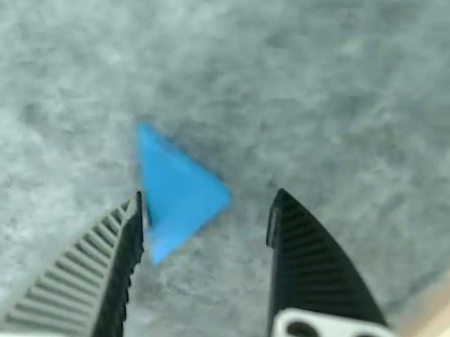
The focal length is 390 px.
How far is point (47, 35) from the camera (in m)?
0.10
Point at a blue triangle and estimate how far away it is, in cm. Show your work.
Location: (185, 195)
Opposite edges: (146, 193), (222, 183)
Span in pixels = sqrt((222 - 146)^2 + (193 - 183)^2) = 77 px
Actual span ≈ 2.2 cm
Distance from the camera = focal length * actual span / span in pixels = 390 * 2.2 / 77 = 11.1 cm
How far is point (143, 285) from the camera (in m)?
0.14
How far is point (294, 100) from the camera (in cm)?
10.6
